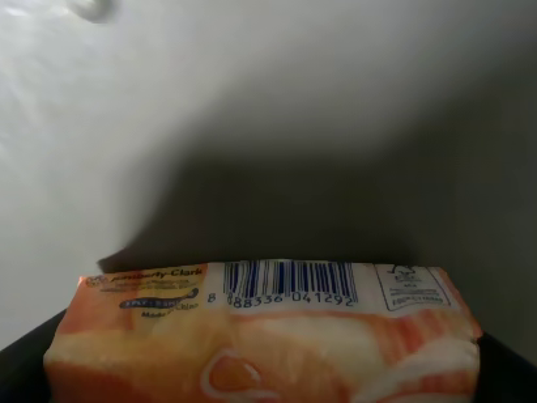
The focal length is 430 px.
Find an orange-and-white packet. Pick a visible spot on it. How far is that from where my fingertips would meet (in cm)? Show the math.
Where the fingertips would meet: at (249, 318), depth: about 9.5 cm
Orange-and-white packet: at (277, 332), depth: about 6.8 cm
Ahead = object depth - fingertip depth = 6.8 - 9.5 = -2.7 cm
Right of the fingertips: about 0.5 cm
Down from the fingertips: about -0.7 cm
Distance = sqrt(ahead^2 + right^2 + down^2) = sqrt((-2.7)^2 + 0.5^2 + (-0.7)^2) = 2.8 cm
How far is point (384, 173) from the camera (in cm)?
7.7
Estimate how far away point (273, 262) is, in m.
0.085
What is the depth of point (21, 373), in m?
0.063
